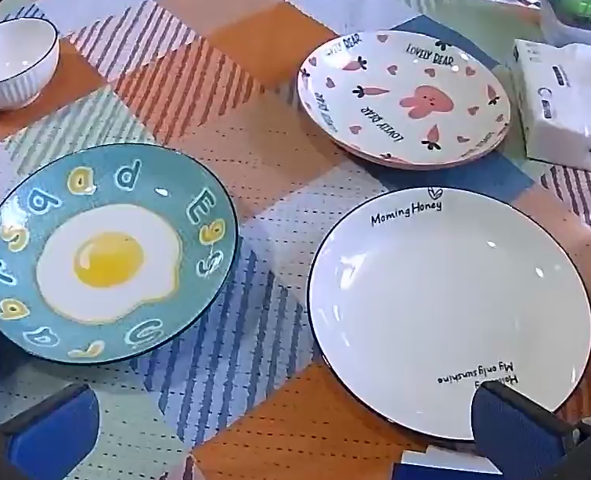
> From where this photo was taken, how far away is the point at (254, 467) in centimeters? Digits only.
33.5
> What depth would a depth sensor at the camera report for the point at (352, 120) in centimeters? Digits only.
51.8
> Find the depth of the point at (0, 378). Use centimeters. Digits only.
36.1
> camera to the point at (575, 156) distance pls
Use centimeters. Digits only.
48.8
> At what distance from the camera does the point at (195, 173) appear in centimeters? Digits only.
44.7
